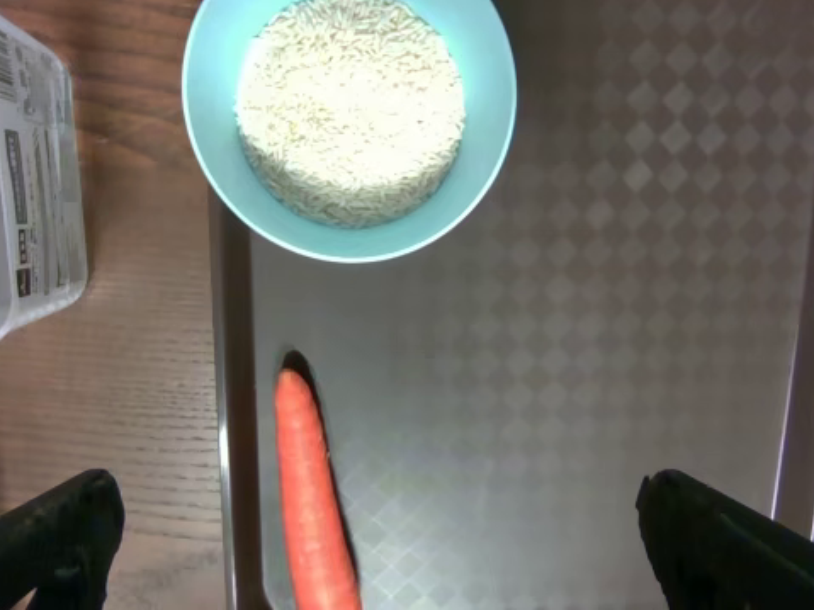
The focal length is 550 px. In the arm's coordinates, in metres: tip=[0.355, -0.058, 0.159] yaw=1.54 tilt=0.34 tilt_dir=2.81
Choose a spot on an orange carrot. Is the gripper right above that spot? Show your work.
Orange carrot: pixel (318, 553)
Going straight down, the gripper lands at: (346, 330)
Offset right in the picture ≈ -0.013 m
Offset up in the picture ≈ -0.099 m
Picture right, in the arm's axes = (cos(yaw), sin(yaw)) = (cos(1.54), sin(1.54)) = (0.031, 1.000)
Picture up, in the arm's axes = (-sin(yaw), cos(yaw)) = (-1.000, 0.031)
Move = offset right × picture right + offset up × picture up = -0.013 × (0.031, 1.000) + (-0.099) × (-1.000, 0.031) = (0.099, -0.016) m
Goal = tip + move = (0.355, -0.058) + (0.099, -0.016) = (0.454, -0.074) m
Distance to move = √(0.099² + (-0.016)²) = 0.100 m
Lined up (within 0.02 m)? 0.100 ≥ 0.02, so no
